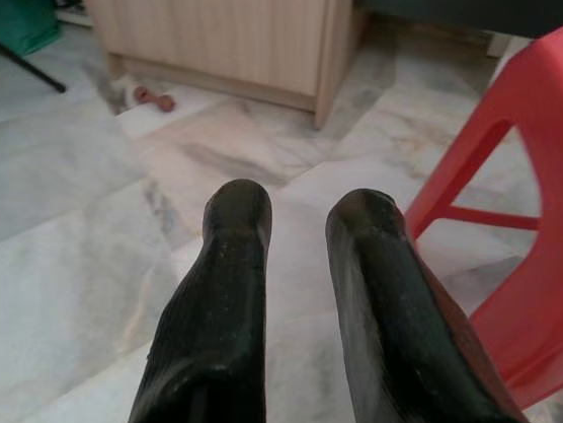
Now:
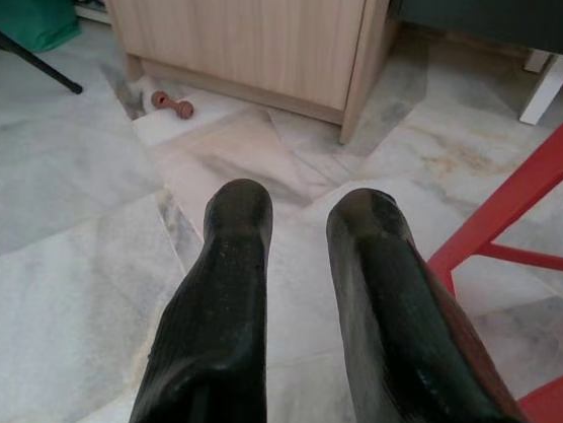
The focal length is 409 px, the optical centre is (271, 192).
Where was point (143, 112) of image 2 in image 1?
[125, 107]
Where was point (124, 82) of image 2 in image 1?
[106, 80]
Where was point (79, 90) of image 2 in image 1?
[63, 89]
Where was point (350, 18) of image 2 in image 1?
[315, 7]
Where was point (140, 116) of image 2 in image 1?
[123, 111]
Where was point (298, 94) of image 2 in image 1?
[272, 83]
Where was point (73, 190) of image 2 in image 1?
[61, 181]
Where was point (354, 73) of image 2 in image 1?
[323, 59]
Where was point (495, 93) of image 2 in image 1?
[460, 78]
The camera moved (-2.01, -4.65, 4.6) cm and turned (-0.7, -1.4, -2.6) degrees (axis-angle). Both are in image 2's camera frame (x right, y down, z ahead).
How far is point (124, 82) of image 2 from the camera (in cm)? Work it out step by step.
Same point in image 1: (106, 80)
Lens distortion: small
With the camera's turn undone = (106, 80) rotated by (0.7, 1.4, 2.6) degrees = (122, 69)
Shift in y = 69 - 82 = -13 px
Pixels from centre = 69 - 192 = -123 px
Depth = (focal length * move down - pixels from centre * move ahead) / shift = (409 * (-4.65) - (-123) * 4.6) / (-13) = (-1901.85 - (-565.8)) / (-13) = -1336.05 / (-13) = 102.8 cm
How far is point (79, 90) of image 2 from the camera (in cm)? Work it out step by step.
Same point in image 1: (63, 89)
Lens distortion: small
With the camera's turn undone = (63, 89) rotated by (0.7, 1.4, 2.6) degrees = (80, 76)
Shift in y = 76 - 90 = -14 px
Pixels from centre = 76 - 192 = -116 px
Depth = (focal length * move down - pixels from centre * move ahead) / shift = (409 * (-4.65) - (-116) * 4.6) / (-14) = (-1901.85 - (-533.6)) / (-14) = -1368.25 / (-14) = 97.7 cm
